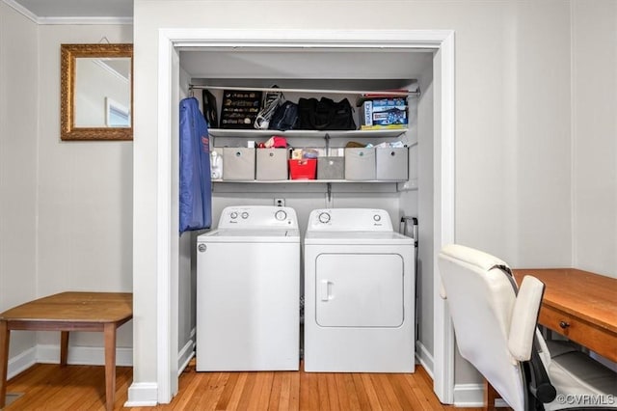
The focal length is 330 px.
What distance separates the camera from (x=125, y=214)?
239 cm

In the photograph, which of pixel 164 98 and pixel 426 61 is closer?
pixel 164 98

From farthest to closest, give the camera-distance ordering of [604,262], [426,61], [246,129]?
1. [246,129]
2. [426,61]
3. [604,262]

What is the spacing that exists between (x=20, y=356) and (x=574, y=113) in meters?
3.74

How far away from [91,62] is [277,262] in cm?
194

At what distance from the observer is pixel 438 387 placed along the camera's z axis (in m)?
1.90

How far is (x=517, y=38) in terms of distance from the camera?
1.86 meters

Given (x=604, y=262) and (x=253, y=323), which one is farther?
(x=253, y=323)

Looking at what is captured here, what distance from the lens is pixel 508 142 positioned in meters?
1.86

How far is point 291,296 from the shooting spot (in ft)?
7.24

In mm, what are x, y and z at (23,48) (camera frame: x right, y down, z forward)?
(-1924, -1058, 2258)

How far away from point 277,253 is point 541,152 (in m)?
1.66

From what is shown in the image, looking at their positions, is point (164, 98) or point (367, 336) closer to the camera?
point (164, 98)

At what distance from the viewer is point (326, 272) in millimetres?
2188

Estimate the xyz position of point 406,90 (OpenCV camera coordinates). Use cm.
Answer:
(78, -92, 267)

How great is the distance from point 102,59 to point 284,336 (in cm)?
231

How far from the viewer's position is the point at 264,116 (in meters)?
2.64

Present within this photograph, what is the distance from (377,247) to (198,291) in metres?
1.21

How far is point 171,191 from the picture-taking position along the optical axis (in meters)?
1.88

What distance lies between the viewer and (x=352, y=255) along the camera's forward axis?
7.18ft

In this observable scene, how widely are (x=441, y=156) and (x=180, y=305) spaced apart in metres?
1.89

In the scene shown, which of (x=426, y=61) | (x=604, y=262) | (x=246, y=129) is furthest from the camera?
(x=246, y=129)

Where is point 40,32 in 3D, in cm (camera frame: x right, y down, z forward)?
(-188, -122, 235)
